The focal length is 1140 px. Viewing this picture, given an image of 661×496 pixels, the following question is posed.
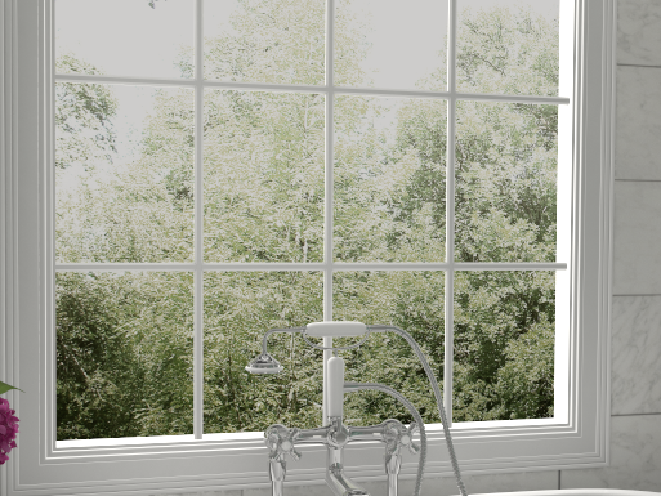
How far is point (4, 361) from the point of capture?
315 cm

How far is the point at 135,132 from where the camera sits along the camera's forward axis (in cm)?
825

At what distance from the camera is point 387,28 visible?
8.67 metres

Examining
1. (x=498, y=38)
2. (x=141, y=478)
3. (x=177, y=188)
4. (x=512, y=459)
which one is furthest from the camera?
(x=498, y=38)

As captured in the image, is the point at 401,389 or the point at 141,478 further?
the point at 401,389

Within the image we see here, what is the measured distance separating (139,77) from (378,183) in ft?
18.0

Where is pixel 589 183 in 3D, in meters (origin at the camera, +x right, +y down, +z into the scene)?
(0.81, -0.20, 3.55)

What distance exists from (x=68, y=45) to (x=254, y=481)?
5486 mm

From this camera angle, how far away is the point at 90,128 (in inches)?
322

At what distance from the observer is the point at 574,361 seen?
140 inches

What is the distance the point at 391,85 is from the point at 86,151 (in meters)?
2.29

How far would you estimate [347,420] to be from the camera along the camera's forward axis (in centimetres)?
866

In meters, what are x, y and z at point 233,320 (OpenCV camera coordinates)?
(-0.70, 0.53, 8.45)

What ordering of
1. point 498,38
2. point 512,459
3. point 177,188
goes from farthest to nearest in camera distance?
1. point 498,38
2. point 177,188
3. point 512,459

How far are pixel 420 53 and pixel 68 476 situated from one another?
609 centimetres

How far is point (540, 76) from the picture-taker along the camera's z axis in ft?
29.4

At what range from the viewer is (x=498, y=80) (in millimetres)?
8879

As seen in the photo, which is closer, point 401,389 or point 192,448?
point 192,448

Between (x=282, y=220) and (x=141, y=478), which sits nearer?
(x=141, y=478)

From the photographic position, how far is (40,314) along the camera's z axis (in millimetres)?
3172

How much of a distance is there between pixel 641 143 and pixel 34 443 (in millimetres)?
2036

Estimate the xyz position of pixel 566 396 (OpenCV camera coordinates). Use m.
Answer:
(0.75, 0.47, 3.57)

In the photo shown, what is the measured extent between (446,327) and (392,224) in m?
5.25
